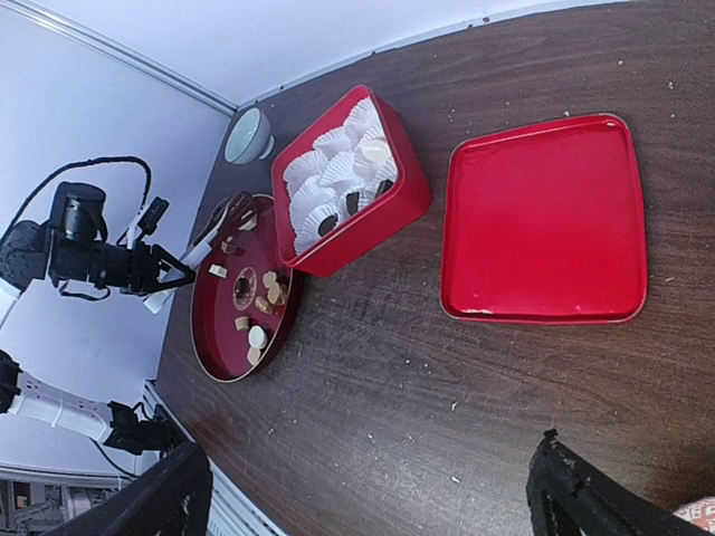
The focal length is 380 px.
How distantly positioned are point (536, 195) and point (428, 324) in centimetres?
15.8

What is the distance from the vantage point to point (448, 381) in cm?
32.9

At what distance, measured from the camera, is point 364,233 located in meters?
0.405

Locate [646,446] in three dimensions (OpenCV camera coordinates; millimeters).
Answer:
(208, 133, 202)

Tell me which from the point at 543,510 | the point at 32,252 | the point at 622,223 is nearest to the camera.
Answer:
the point at 543,510

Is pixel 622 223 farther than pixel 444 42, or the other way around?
pixel 444 42

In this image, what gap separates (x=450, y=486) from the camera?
295 millimetres

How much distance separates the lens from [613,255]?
25.8 centimetres

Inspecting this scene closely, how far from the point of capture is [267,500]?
0.436 m

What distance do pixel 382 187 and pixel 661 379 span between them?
32.8cm

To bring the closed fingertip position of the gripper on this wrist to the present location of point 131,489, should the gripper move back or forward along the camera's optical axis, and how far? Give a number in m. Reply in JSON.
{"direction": "back", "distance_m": 0.029}

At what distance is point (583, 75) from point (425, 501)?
44.6 cm

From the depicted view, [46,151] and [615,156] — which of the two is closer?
[615,156]

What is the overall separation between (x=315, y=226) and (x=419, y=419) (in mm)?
266

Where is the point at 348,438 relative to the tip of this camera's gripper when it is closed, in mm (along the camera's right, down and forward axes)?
(-18, 133, 291)

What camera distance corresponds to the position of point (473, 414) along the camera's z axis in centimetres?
30.3

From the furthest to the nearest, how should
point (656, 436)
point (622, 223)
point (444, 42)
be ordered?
point (444, 42) > point (622, 223) > point (656, 436)

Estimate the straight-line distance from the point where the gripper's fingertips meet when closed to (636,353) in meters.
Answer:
0.246

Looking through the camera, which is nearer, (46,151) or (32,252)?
(32,252)

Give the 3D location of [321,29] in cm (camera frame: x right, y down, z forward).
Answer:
(-7.0, -39.3, 54.6)

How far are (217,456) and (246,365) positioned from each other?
0.176 meters

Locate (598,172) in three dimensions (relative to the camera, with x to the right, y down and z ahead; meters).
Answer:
(0.205, -0.081, 0.281)

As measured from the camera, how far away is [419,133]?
0.432m

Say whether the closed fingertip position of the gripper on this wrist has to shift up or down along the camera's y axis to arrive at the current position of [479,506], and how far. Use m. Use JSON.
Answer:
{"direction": "down", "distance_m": 0.153}

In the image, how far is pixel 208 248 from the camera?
531mm

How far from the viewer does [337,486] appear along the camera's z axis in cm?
37.3

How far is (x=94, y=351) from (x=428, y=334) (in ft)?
2.560
